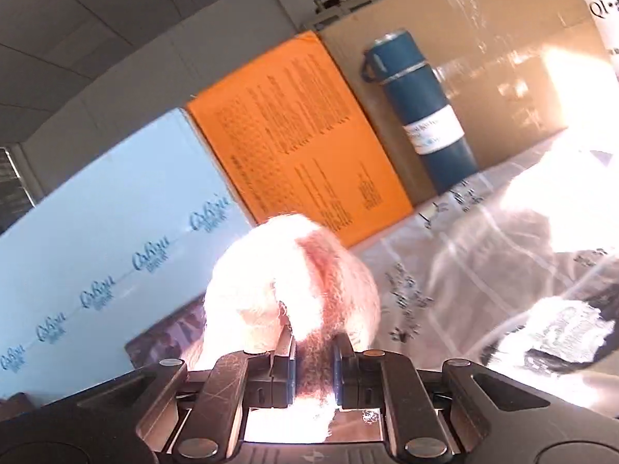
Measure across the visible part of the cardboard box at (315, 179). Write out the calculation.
Real size ≈ 27.1 cm
Edge pixels: (247, 63), (353, 244)
Apparent size = √((353 − 247)² + (244 − 63)²) = 210 px
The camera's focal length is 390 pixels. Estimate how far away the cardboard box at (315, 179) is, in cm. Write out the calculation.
Distance = focal length × real size / apparent size = 390 × 27.1 / 210 = 50.3 cm
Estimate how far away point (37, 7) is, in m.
1.678
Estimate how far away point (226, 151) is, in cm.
48.0
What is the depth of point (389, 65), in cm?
38.3
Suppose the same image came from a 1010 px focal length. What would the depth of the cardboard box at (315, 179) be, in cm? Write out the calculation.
Distance = focal length × real size / apparent size = 1010 × 27.1 / 210 = 130.3 cm
